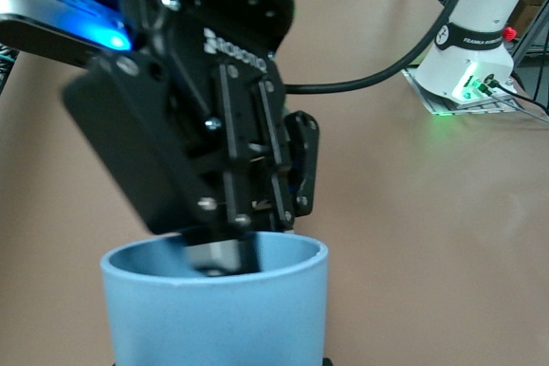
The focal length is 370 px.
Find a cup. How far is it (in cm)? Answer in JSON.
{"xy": [217, 352], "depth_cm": 9.6}
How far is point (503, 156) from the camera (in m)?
0.721
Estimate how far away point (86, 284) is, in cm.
52.7
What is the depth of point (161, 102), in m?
0.143
